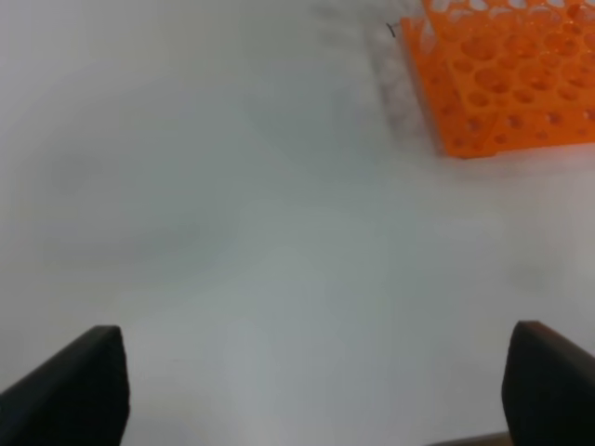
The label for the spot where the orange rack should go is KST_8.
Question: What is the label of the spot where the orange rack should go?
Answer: The label is KST_8.

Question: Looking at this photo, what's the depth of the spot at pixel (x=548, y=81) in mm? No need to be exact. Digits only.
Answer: 444

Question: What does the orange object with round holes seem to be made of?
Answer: It seems to be made of plastic.

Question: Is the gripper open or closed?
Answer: The gripper is open.

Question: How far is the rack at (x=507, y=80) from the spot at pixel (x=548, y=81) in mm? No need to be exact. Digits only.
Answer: 31

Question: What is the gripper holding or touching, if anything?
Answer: The gripper doesn't appear to be holding anything.

